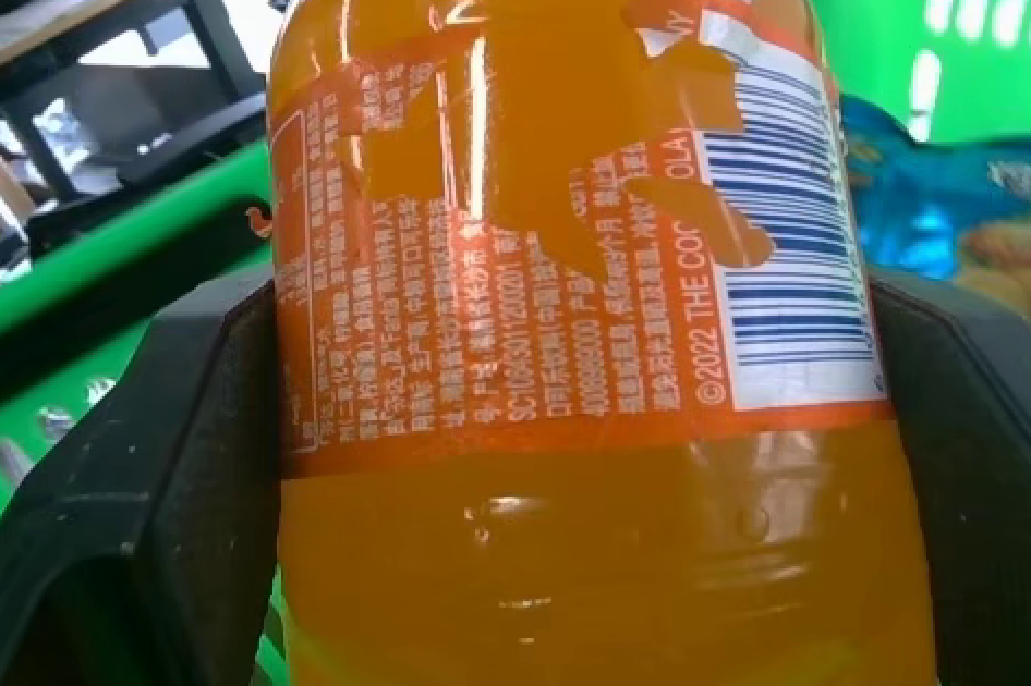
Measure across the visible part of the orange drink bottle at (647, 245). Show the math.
Real size ≈ 5.7 cm
Opposite edges: (276, 254), (856, 240)
Apparent size = sqrt((856 - 276)^2 + (254 - 240)^2) = 580 px
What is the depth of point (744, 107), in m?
0.079
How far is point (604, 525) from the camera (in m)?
0.067
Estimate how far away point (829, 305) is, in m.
0.077
